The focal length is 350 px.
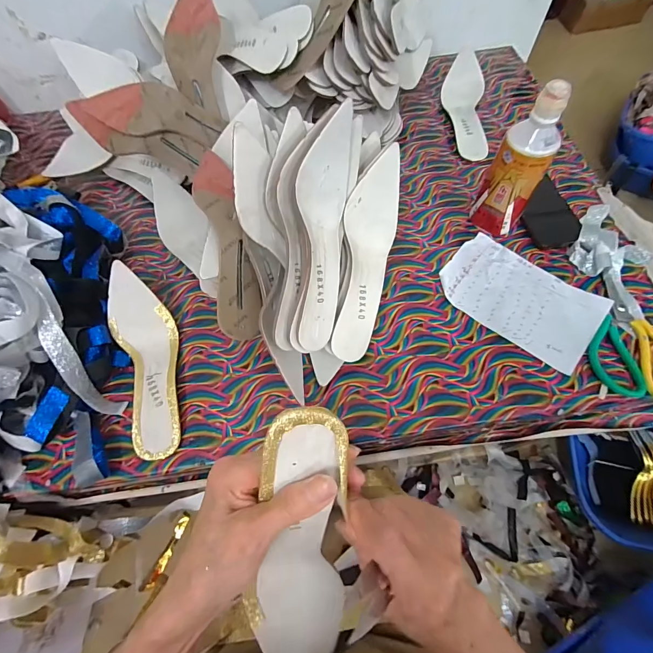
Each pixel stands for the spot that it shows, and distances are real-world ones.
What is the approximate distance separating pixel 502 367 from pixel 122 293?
511 mm

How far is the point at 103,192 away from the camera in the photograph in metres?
0.639

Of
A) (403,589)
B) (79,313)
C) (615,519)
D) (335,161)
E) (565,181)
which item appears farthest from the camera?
(615,519)

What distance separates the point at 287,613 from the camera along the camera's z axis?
0.282 meters

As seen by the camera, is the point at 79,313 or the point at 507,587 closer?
the point at 79,313

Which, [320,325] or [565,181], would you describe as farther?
[565,181]

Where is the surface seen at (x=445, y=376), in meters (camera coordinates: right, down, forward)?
(0.151, 0.064, 0.448)

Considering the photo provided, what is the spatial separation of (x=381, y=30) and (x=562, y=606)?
1.301 metres

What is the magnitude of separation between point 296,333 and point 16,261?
0.354 metres

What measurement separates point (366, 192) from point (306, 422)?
12.29 inches

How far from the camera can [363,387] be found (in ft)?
1.466

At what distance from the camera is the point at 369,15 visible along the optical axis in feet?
1.575

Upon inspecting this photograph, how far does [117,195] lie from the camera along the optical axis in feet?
2.073

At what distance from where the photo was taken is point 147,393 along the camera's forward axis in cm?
43.9

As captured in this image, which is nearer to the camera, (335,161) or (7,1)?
(335,161)

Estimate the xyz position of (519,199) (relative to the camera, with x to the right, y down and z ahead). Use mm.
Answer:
(265, -174, 481)

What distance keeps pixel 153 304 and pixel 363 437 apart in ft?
1.078

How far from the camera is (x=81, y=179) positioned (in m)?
0.656

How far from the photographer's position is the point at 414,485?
1009mm

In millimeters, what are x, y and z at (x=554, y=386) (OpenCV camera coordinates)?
(285, 75, 439)

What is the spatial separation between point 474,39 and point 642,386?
0.752 meters

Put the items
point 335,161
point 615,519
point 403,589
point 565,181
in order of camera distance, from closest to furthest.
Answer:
point 403,589 → point 335,161 → point 565,181 → point 615,519

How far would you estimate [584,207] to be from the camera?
0.558 metres
